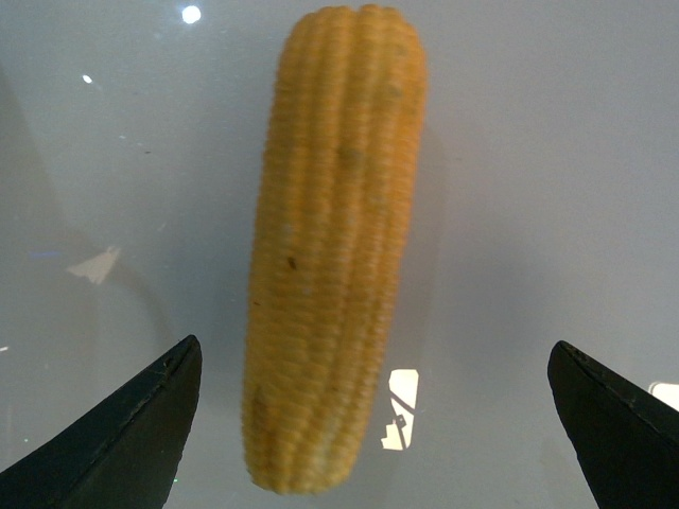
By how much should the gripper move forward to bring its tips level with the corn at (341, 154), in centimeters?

About 4.3 cm.

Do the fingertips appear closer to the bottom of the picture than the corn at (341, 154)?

Yep.

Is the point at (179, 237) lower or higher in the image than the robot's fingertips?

Higher.

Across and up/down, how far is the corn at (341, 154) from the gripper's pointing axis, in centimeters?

Left 0.8 cm and up 3.5 cm.

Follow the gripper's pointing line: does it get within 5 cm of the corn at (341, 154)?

Yep.

